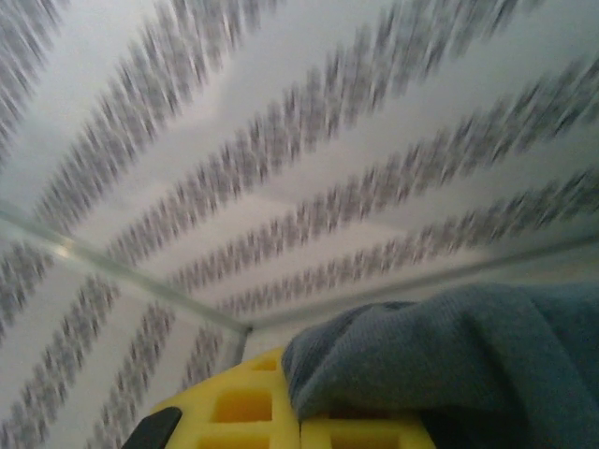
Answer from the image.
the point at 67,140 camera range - 48.4 centimetres.
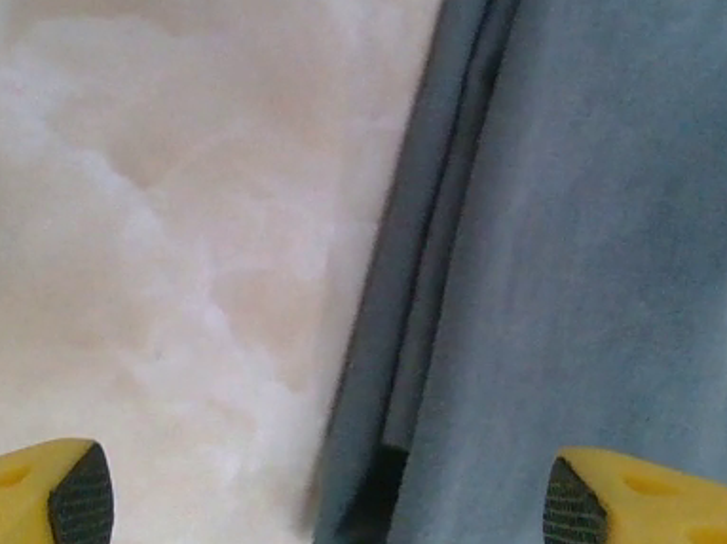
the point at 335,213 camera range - 16.5 centimetres.
